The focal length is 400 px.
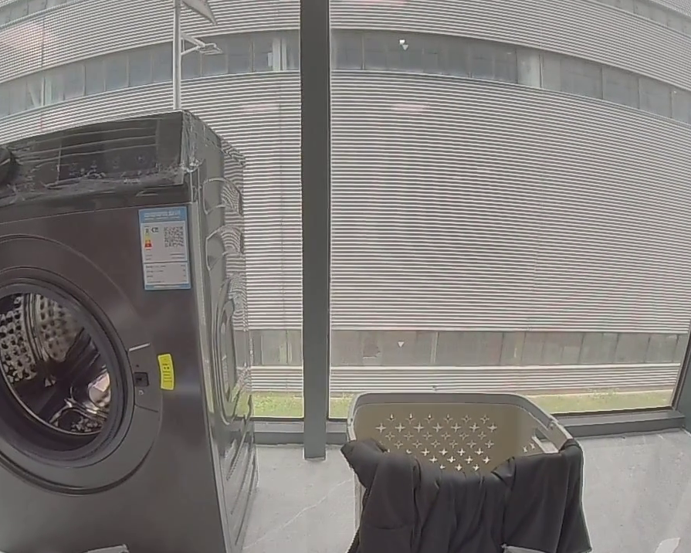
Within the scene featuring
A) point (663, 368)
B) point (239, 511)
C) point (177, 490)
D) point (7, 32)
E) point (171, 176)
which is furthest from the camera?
point (663, 368)

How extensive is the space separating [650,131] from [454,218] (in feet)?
2.65

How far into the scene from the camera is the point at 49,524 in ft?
1.81

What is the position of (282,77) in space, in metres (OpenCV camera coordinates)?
(-0.169, -0.571, 1.101)

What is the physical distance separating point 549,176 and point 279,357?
1010 mm

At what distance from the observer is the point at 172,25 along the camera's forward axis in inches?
42.17

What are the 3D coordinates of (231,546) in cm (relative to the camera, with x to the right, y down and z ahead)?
(-20.8, 49.9, 61.9)

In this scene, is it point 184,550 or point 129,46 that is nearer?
point 184,550

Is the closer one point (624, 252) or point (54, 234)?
point (54, 234)

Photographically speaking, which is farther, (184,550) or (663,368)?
(663,368)

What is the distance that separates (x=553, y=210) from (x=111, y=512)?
140.1 centimetres

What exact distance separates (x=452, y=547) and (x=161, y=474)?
0.48 metres

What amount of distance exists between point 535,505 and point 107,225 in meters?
0.75

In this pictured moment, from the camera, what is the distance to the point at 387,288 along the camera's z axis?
3.990 feet

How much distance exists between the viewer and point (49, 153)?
476 millimetres

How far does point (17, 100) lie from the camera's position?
106.2 cm

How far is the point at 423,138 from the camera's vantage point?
115.6 centimetres

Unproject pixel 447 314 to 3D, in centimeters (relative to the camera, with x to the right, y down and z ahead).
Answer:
(31.8, 11.3, 123.9)

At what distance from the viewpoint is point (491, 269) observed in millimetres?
1226

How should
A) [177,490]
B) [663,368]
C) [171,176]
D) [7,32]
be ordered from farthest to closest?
[663,368] → [7,32] → [177,490] → [171,176]

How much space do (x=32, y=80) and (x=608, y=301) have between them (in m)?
2.08

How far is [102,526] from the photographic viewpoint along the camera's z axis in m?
0.56

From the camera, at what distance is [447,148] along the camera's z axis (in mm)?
1164
